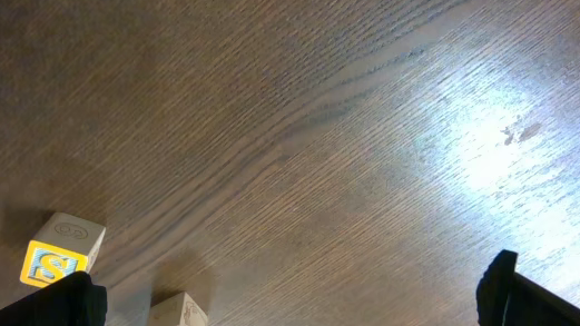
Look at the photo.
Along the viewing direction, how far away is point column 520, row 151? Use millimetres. 240 mm.
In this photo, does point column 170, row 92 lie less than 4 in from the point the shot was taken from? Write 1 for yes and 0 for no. 0
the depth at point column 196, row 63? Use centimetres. 19.0 cm.
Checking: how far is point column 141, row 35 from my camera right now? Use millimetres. 180 mm.
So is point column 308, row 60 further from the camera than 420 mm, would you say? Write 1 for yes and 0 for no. 0
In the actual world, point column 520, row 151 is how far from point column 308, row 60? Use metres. 0.153 m.
